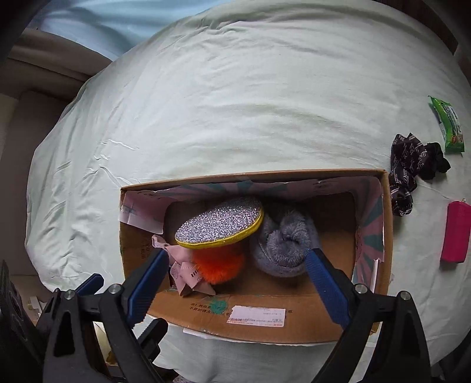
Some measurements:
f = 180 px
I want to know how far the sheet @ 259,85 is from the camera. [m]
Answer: 0.244
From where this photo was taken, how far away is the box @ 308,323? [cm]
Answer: 13.4
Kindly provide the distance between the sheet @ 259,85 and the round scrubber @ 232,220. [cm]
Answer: 21.7
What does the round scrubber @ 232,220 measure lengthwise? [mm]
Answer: 91
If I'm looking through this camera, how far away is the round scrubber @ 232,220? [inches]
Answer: 6.8
